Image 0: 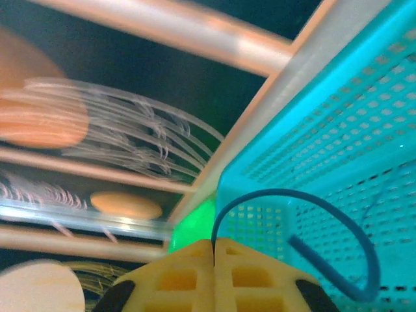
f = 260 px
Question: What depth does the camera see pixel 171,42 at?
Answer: 251 mm

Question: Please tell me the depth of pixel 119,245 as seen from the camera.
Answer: 705 mm

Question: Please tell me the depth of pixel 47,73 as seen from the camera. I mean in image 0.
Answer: 292 mm

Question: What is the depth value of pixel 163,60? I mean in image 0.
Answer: 269 mm

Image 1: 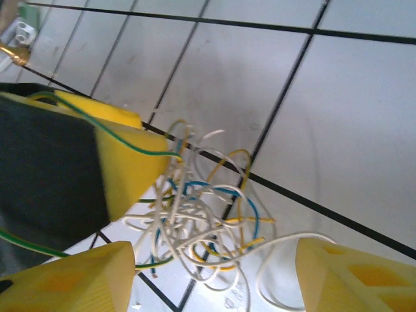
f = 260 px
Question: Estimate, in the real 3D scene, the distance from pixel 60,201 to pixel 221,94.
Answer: 135 mm

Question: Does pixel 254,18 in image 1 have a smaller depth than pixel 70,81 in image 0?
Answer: yes

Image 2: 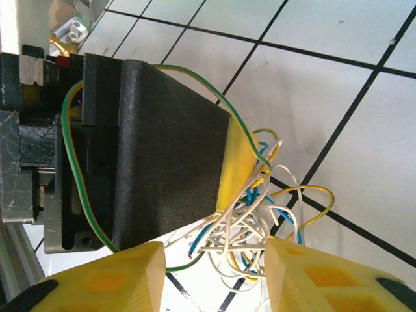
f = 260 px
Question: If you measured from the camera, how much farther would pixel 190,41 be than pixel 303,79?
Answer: 81 mm

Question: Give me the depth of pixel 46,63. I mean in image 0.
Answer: 280 mm

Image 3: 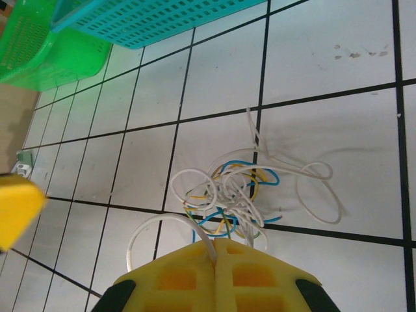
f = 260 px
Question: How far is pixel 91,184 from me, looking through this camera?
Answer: 363 mm

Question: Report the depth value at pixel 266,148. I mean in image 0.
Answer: 290 mm

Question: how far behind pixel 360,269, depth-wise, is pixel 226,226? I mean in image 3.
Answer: 53 mm

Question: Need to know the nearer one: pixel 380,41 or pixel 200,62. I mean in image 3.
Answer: pixel 380,41

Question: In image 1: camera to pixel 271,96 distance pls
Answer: 167 mm

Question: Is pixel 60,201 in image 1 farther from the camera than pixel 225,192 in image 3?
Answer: no

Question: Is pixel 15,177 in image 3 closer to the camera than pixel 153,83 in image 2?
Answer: no

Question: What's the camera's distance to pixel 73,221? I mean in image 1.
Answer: 84 mm

